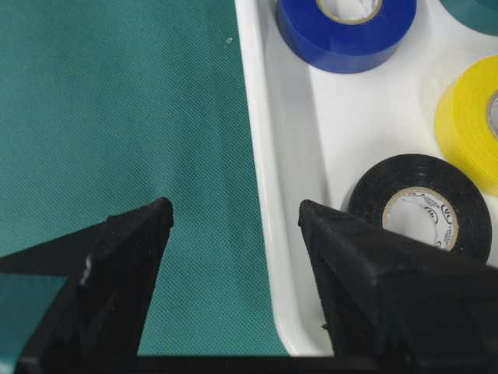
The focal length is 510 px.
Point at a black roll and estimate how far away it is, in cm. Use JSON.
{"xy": [416, 206], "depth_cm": 25.9}
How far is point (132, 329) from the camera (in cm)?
12.0
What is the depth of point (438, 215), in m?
0.25
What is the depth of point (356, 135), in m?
0.27
